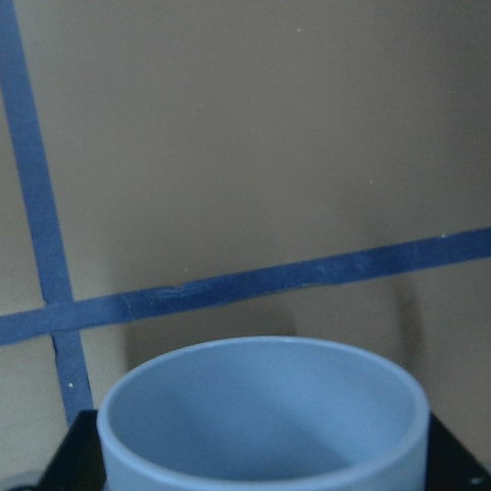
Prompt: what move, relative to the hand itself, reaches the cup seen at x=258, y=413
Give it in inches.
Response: 0.1 inches right; 0.3 inches up; 0.6 inches back

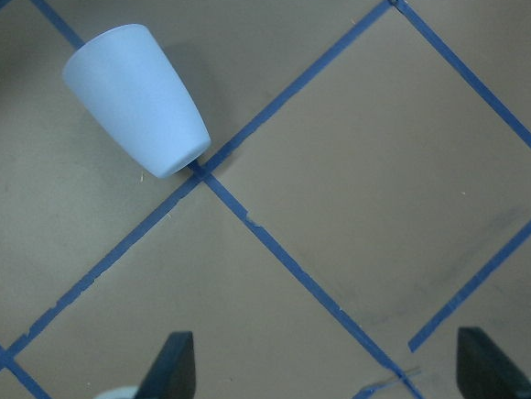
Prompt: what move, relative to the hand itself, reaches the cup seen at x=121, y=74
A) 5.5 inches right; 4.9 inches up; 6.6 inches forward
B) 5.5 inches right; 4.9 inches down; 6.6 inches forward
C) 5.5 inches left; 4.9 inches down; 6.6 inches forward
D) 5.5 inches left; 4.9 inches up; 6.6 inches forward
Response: D

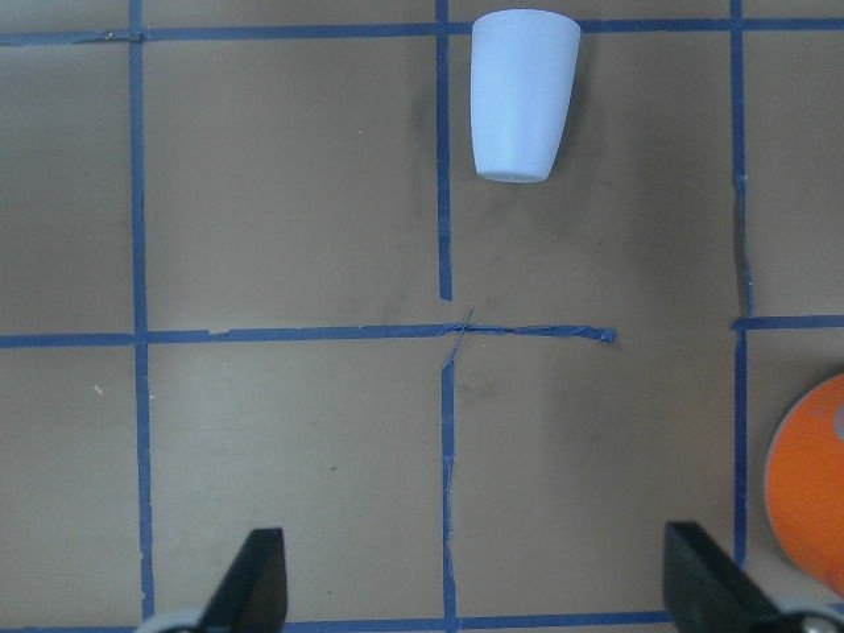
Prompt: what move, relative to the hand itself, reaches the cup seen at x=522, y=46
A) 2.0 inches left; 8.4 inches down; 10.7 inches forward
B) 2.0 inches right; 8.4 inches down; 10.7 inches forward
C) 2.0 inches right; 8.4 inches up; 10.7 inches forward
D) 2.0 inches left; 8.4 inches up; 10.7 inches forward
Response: C

